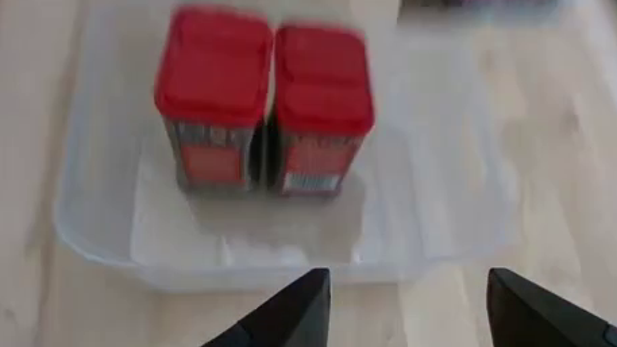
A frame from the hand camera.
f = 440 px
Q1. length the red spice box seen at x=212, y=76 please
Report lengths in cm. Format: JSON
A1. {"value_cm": 9.6}

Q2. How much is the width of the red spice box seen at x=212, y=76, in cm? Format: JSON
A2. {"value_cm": 4.6}

